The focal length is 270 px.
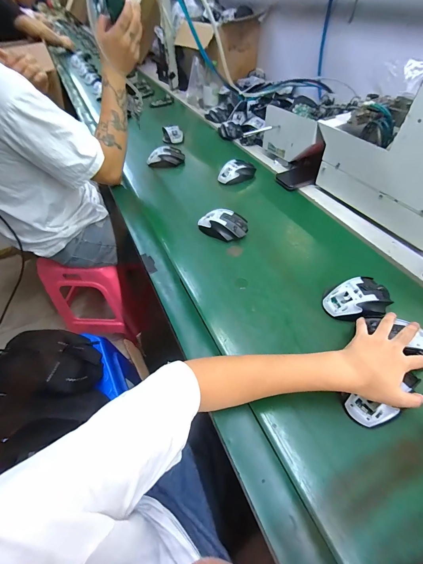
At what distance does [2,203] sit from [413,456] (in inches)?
40.02

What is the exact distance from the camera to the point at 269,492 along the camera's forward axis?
30.7cm

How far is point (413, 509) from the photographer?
0.305 metres

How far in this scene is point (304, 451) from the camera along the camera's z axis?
34.4cm

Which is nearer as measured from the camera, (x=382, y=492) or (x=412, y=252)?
(x=382, y=492)

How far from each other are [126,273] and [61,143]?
45.4cm

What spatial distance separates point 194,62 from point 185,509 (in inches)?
58.47

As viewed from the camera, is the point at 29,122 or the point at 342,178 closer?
the point at 29,122

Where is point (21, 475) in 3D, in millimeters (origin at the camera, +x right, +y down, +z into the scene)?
(-129, 132, 181)

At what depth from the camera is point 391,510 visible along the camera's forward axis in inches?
12.09

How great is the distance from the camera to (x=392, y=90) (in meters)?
0.609

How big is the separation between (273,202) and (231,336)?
0.438m

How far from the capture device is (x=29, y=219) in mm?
756

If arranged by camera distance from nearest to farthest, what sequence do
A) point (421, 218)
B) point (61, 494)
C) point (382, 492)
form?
point (61, 494) → point (382, 492) → point (421, 218)

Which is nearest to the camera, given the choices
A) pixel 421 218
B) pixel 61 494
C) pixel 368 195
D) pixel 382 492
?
pixel 61 494

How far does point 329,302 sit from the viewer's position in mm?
473

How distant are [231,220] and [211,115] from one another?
716 mm

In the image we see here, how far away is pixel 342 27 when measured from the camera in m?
0.777

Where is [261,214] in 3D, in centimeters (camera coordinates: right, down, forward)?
(13.3, -17.8, 70.2)

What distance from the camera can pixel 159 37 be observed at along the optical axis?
4.223 feet

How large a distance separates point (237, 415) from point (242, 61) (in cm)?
131.0

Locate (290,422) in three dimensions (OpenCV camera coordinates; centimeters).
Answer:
(10.7, 19.0, 36.0)
